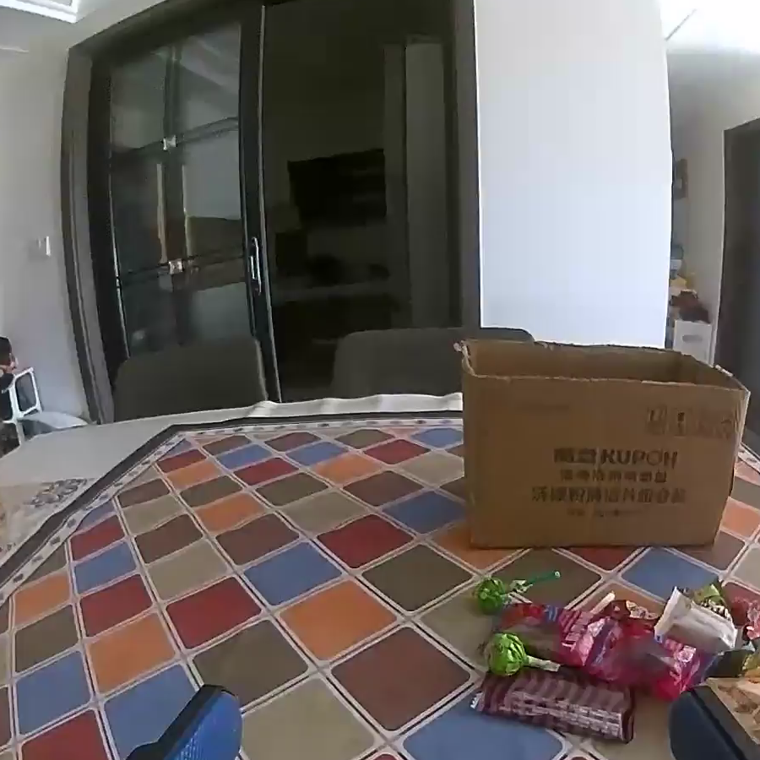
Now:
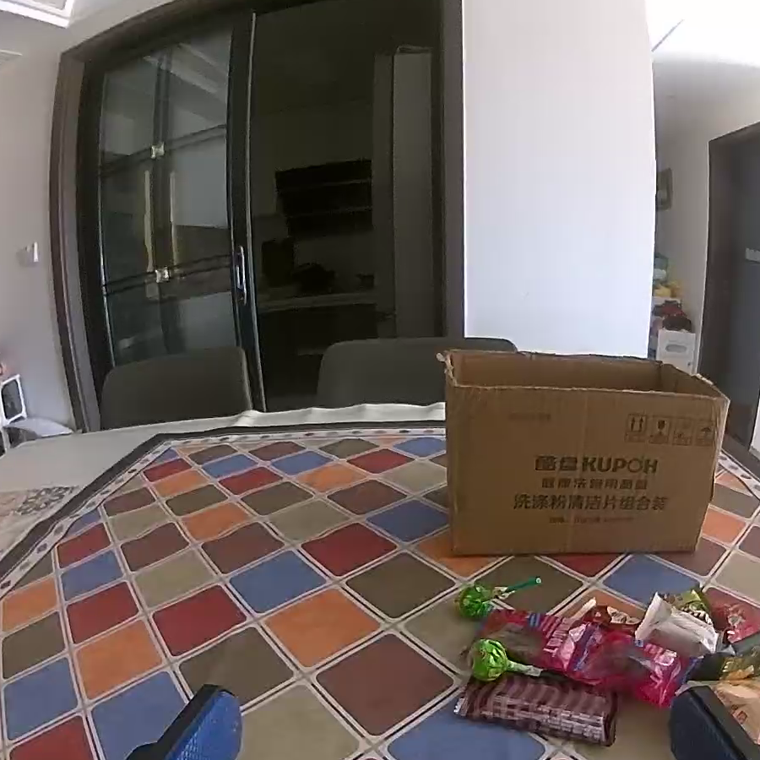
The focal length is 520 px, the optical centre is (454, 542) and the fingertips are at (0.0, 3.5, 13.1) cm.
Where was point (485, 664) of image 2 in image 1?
[502, 659]
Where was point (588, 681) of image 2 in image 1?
[606, 677]
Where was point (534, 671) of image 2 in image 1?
[552, 666]
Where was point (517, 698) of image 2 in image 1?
[534, 694]
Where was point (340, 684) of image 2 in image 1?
[355, 678]
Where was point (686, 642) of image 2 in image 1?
[706, 637]
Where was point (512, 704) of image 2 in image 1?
[529, 700]
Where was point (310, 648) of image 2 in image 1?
[325, 642]
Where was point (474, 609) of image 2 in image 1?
[491, 602]
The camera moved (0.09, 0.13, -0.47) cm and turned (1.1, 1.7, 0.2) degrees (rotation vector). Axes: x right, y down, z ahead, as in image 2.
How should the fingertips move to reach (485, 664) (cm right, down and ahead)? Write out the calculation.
Match in image 1: (502, 659)
Lens distortion: small
With the camera's turn undone = (502, 659) rotated by (-1.1, -1.7, -0.2) degrees = (487, 669)
Shift in y = 669 - 664 = 5 px, too small to triangulate
Estimated depth: about 30.5 cm
Right of the camera: about 1.9 cm
Down from the camera: about 7.3 cm
From the fingertips = (right, down, depth) - fingertips = (1.9, 7.3, 30.5) - (0.0, 3.5, 13.1) = (1.9, 3.8, 17.4) cm
If I closed now, would that point be between the fingertips? no
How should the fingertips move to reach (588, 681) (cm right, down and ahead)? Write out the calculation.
Match in image 1: (606, 677)
Lens distortion: small
With the camera's turn undone = (606, 677) rotated by (-1.1, -1.7, -0.2) degrees = (591, 686)
Shift in y = 686 - 681 = 5 px, too small to triangulate
Estimated depth: about 30.2 cm
Right of the camera: about 8.2 cm
Down from the camera: about 8.5 cm
From the fingertips = (right, down, depth) - fingertips = (8.2, 8.5, 30.2) - (0.0, 3.5, 13.1) = (8.2, 5.0, 17.1) cm
If I closed now, would that point be between the fingertips? no
